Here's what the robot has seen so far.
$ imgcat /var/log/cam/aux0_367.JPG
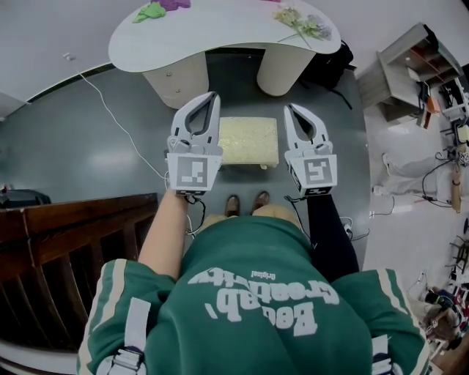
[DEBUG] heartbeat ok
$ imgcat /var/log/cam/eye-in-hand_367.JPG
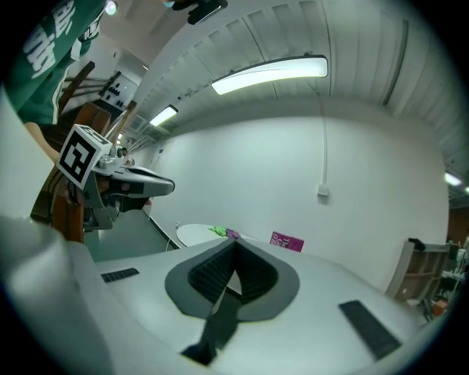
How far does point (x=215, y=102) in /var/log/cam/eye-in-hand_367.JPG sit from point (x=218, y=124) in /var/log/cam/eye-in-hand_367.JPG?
Just about 0.43m.
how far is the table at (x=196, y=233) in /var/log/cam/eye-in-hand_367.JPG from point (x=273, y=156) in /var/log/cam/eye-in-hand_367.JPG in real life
Roughly 0.99m in a straight line.
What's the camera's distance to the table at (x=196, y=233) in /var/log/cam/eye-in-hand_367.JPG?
Somewhere near 0.77m.
